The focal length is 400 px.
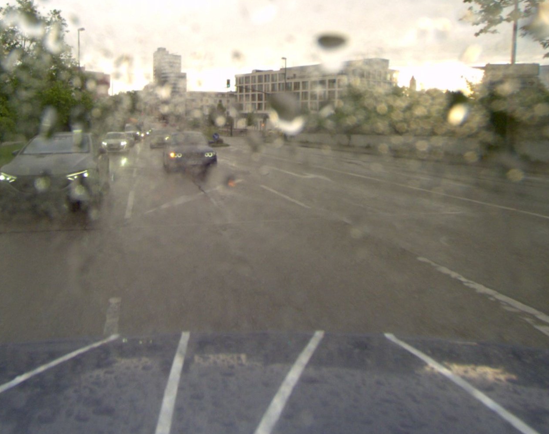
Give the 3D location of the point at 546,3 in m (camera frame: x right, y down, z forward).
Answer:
(8.32, -6.78, 13.47)

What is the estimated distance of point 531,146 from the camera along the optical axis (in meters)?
18.5

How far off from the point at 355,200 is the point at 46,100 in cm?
3210

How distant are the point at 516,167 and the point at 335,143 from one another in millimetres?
19584

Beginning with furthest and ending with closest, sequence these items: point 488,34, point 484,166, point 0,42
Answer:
1. point 0,42
2. point 484,166
3. point 488,34

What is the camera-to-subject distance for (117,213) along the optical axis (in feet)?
24.8

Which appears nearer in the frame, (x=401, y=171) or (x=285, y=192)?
(x=285, y=192)

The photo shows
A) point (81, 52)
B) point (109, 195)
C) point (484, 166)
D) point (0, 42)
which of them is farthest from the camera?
point (0, 42)

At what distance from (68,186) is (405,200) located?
7031 mm

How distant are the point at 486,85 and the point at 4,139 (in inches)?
751

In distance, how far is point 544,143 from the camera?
711 inches

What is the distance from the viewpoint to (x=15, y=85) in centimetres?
3012

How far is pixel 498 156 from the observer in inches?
790

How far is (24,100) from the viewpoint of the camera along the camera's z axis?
98.7ft

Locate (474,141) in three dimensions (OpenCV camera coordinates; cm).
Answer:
(924, -385, 2131)

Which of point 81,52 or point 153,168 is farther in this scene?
point 81,52

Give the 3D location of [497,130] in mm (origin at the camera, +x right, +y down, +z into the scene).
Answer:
(9470, -4003, 19589)

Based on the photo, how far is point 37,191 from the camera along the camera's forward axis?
21.1 ft

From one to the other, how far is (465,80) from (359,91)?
2187 inches

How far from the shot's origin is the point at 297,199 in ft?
29.9

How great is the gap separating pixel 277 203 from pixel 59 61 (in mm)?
35229

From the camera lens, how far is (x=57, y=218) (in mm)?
6899

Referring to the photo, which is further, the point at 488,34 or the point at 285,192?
the point at 488,34
